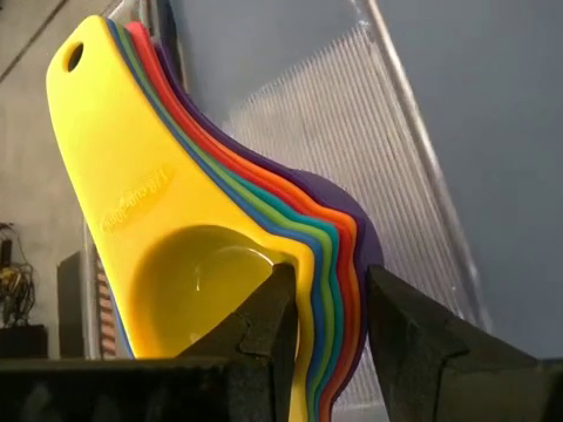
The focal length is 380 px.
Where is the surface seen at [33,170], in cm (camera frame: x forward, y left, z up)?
(261.8, 167.4, 27.3)

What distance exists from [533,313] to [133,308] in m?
0.155

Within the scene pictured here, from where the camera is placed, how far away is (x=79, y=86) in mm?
123

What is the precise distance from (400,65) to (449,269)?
0.114 m

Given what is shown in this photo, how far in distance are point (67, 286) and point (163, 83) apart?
2.328 metres

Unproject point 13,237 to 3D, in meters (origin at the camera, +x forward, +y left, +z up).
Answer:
(2.665, 1.842, -0.183)

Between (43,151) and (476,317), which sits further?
(43,151)

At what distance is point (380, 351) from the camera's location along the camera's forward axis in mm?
87

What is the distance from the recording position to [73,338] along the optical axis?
199.3cm

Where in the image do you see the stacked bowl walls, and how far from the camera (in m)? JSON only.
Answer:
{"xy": [321, 270], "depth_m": 0.089}

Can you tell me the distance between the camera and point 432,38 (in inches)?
7.86

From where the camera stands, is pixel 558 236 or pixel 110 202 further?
pixel 558 236

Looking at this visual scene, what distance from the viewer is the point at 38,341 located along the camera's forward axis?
2.121 metres

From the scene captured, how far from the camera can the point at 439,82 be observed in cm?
19.4

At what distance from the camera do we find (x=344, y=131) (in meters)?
0.222

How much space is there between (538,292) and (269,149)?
0.561ft

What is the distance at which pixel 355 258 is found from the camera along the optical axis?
97 mm

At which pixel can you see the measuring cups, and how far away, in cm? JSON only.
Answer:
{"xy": [188, 223], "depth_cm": 10.4}
